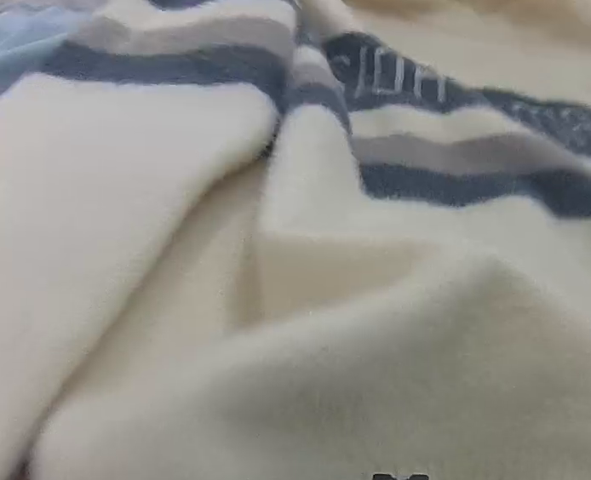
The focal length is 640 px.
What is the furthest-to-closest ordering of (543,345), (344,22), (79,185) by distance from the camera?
(344,22)
(79,185)
(543,345)

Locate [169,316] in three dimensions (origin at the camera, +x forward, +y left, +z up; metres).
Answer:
(0.223, 0.045, -0.026)

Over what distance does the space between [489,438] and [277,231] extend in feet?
0.318

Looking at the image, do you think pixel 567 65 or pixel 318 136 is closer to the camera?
pixel 318 136

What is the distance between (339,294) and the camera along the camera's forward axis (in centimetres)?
19.4

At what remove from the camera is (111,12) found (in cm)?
37.6

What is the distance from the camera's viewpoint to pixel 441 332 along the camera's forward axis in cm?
17.6

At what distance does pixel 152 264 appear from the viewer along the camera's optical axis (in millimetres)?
226

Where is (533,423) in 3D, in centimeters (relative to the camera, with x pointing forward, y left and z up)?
(17.0, -6.9, -5.2)

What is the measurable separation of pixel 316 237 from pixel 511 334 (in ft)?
0.229

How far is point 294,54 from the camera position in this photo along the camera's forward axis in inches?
13.95

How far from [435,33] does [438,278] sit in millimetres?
360

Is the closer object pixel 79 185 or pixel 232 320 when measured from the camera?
pixel 232 320

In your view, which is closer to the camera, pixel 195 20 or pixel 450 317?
pixel 450 317

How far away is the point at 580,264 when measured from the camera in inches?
11.04

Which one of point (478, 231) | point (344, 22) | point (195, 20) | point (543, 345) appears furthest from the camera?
point (344, 22)

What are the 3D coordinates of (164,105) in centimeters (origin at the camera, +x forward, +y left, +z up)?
(30.0, 6.4, 6.6)

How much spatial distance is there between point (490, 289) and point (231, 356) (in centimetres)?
7.8

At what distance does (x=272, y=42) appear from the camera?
0.344 meters

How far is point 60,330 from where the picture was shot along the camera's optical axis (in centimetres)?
19.9

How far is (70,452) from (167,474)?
34 millimetres

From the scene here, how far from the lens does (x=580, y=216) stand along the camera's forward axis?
306mm

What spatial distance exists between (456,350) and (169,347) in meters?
0.096
